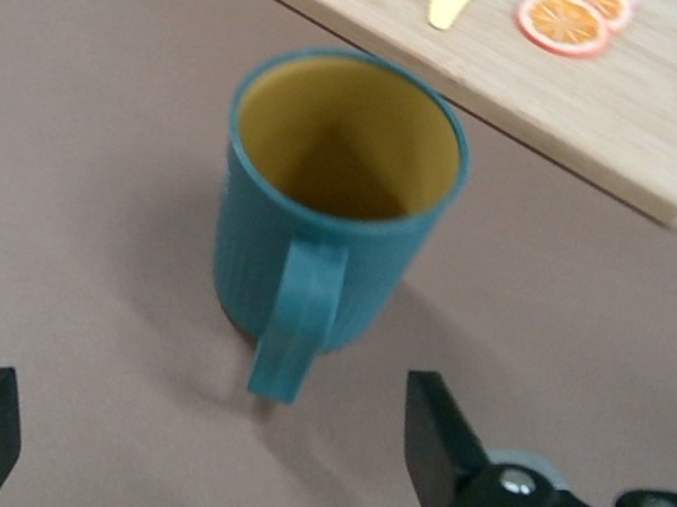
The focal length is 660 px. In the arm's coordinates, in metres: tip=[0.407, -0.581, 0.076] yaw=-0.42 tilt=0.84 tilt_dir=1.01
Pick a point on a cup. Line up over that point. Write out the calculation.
Cup: pixel (346, 151)
Spot straight below the gripper: (190, 502)
Gap right in the image ≈ 0.052 m
Gap up in the image ≈ 0.115 m
Image right, in the arm's axes = (cos(yaw), sin(yaw)) = (cos(-0.42), sin(-0.42)) = (0.913, -0.408)
Image up, in the arm's axes = (-sin(yaw), cos(yaw)) = (0.408, 0.913)
Move = gap right × image right + gap up × image up = 0.052 × (0.913, -0.408) + 0.115 × (0.408, 0.913) = (0.094, 0.084) m
New position = tip + move = (0.407, -0.581) + (0.094, 0.084) = (0.501, -0.497) m
Distance to move = √(0.094² + 0.084²) = 0.126 m
Lined up before the move (within 0.02 m)? 0.126 ≥ 0.02, so no
